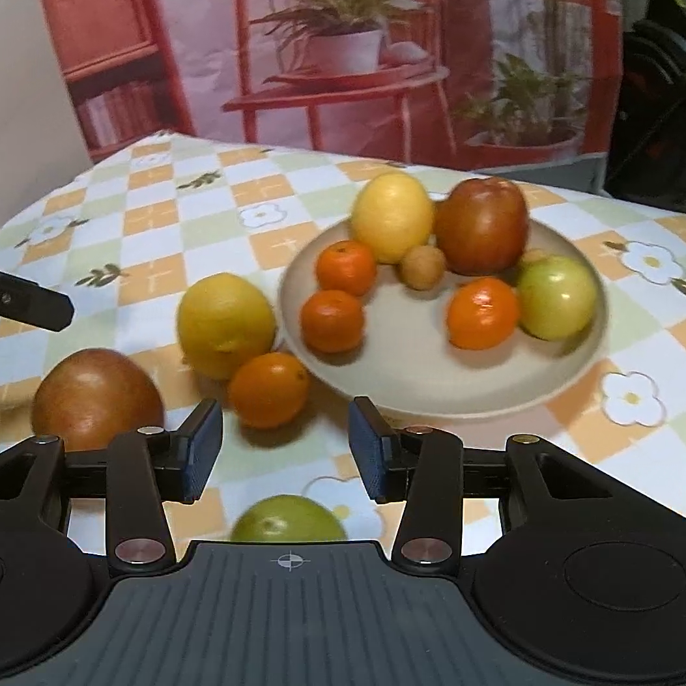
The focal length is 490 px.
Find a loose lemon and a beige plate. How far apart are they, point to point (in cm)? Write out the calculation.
Loose lemon: pixel (226, 325), depth ≈ 24.2 cm
Beige plate: pixel (438, 393), depth ≈ 23.6 cm
Offset in the image plane ≈ 11.2 cm
Depth offset = 24.2 − 23.6 = 0.6 cm
Straight-line distance = √(offset in the image plane² + depth offset²) = √(11.2² + 0.6²) = 11.2 cm
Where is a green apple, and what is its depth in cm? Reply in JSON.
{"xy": [289, 518], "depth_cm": 15.5}
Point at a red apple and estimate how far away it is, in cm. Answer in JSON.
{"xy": [97, 400], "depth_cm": 20.7}
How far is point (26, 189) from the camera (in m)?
1.174
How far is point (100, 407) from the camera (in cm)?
20.7
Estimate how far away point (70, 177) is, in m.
1.186
